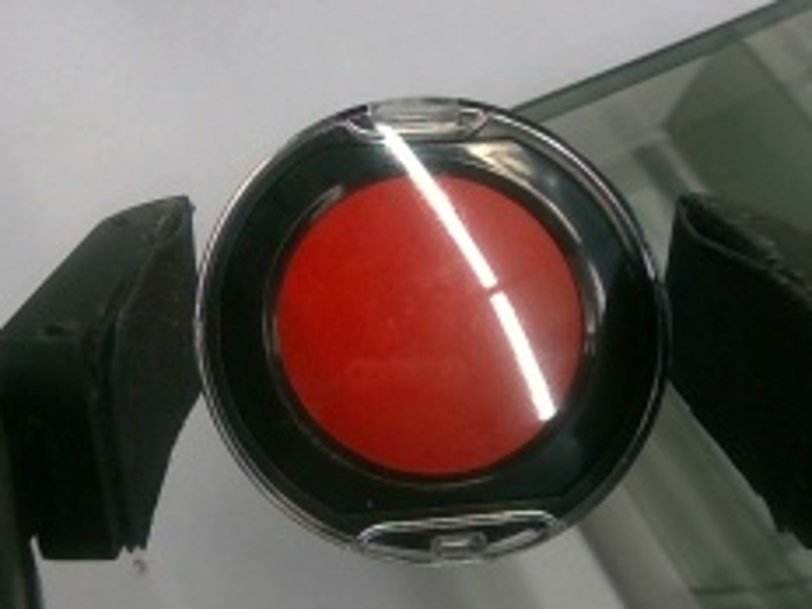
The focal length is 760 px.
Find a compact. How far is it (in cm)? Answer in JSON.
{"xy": [432, 309], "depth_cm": 8.8}
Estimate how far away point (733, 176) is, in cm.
19.5
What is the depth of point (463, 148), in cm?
9.2
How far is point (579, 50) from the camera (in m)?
0.21
